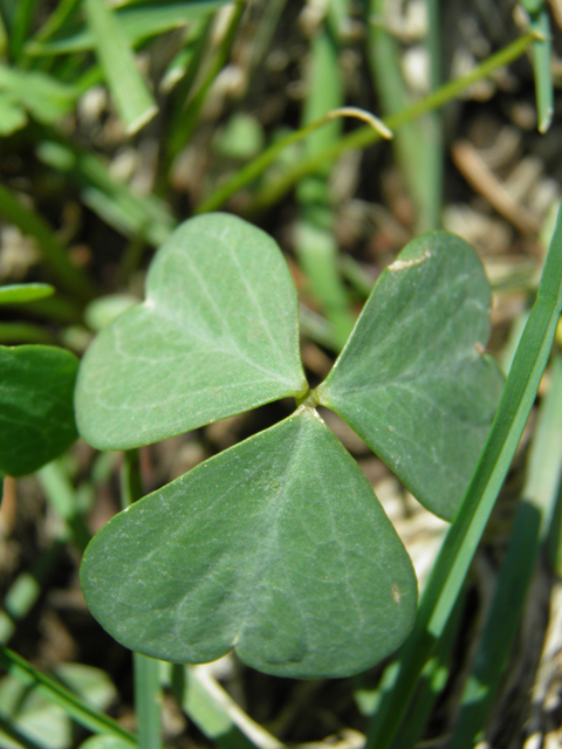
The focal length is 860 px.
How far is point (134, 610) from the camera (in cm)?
3.3
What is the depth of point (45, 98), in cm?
4.8
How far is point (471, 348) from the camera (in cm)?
3.8
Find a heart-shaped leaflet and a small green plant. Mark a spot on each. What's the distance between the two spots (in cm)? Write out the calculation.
Heart-shaped leaflet: pixel (259, 562), depth: about 3.3 cm
Small green plant: pixel (293, 478), depth: about 3.3 cm
Offset across the image: about 0.4 cm
Depth offset = 3.3 - 3.3 = 0.0 cm
Total distance = sqrt(offset across the image^2 + depth offset^2) = sqrt(0.4^2 + 0.0^2) = 0.4 cm
